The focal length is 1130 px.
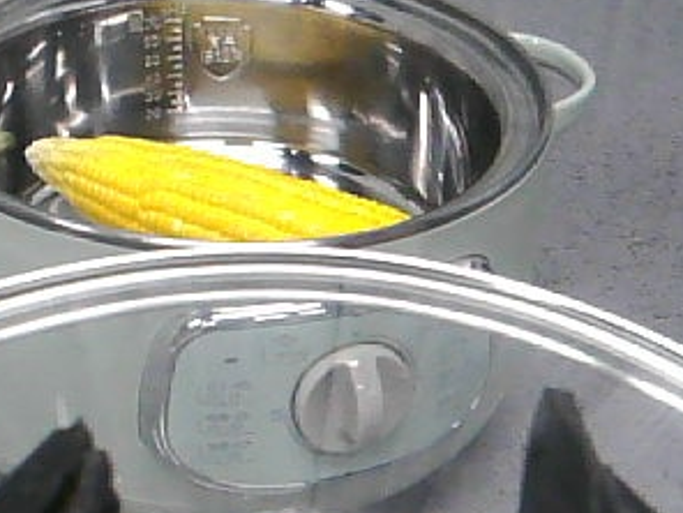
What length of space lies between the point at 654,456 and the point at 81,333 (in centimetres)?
25.0

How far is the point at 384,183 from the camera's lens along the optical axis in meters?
0.50

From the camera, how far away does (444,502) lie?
42.7 centimetres

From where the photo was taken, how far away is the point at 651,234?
0.60m

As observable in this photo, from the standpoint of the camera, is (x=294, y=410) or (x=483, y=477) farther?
(x=483, y=477)

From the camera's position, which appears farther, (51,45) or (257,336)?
(51,45)

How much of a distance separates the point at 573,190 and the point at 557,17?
25.3 cm

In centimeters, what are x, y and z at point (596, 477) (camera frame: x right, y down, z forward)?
(2.4, 2.1, 10.8)

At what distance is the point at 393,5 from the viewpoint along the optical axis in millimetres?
488

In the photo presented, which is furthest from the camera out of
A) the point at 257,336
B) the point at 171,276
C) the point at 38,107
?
the point at 38,107

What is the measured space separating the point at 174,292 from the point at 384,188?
0.30 m

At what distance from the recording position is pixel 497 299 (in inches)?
7.98

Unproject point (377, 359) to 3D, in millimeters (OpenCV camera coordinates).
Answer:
(11, 31, 342)

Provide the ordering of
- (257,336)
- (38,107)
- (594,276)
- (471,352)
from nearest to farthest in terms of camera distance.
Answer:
(257,336)
(471,352)
(38,107)
(594,276)

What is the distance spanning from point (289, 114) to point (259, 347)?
0.705 feet

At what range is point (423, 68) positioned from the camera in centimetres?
47.7

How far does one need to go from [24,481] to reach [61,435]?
0.040ft

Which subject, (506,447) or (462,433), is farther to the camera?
(506,447)

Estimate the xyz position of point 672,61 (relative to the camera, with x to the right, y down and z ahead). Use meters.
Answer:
(0.230, -0.135, 0.790)

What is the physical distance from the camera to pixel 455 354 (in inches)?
14.37

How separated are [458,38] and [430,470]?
0.18 m

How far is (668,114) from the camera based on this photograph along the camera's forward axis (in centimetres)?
72.1

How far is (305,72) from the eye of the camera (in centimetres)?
51.5
